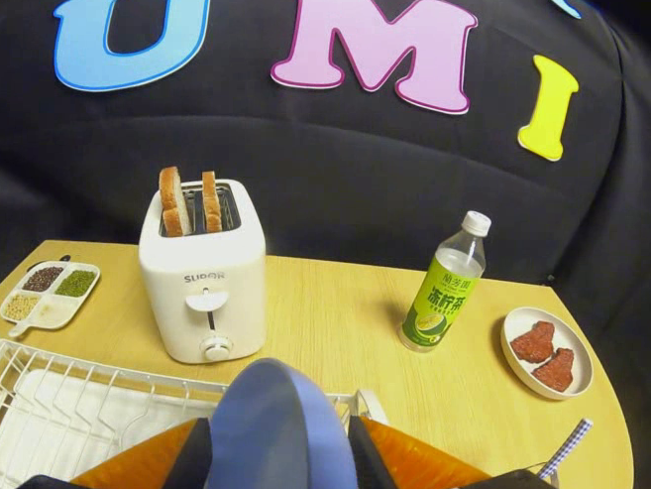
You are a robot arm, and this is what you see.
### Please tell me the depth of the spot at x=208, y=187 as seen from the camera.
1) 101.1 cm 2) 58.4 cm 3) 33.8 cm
3) 33.8 cm

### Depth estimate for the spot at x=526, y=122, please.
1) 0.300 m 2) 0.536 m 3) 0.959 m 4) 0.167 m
2) 0.536 m

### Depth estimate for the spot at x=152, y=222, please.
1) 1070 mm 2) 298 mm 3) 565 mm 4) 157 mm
2) 298 mm

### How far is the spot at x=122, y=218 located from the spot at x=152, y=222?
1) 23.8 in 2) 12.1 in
2) 12.1 in

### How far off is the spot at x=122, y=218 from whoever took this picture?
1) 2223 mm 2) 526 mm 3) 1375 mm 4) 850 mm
2) 526 mm

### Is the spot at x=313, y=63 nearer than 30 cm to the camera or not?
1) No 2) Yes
1) No

